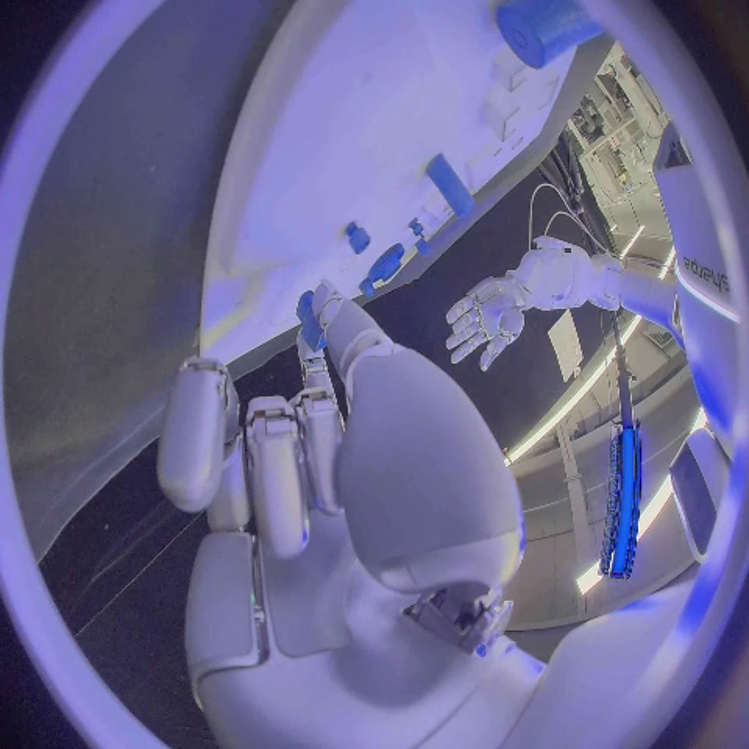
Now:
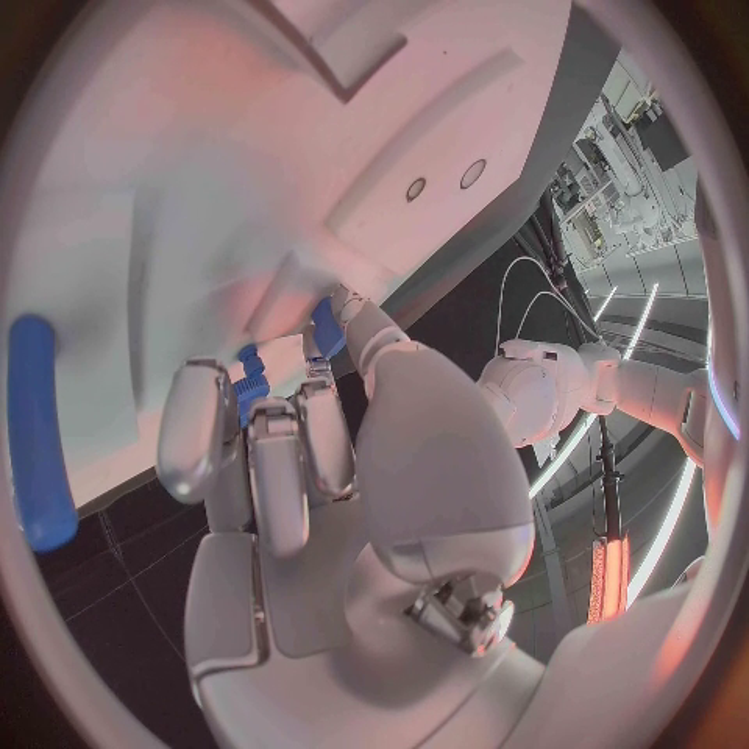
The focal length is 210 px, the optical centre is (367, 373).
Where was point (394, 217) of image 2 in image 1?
[483, 161]
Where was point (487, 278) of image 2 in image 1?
[515, 202]
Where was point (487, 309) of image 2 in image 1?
[516, 229]
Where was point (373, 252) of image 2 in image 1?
[471, 176]
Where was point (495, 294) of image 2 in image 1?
[522, 216]
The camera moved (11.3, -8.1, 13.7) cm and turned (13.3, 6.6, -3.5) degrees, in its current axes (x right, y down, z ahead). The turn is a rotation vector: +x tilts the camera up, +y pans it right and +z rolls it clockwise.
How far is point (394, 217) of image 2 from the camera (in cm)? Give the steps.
Match in image 1: (483, 161)
Lens distortion: too large to triangulate
Depth ~ 10.4 cm
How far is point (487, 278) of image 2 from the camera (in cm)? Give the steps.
Match in image 1: (515, 202)
Lens distortion: too large to triangulate
Depth ~ 61.8 cm
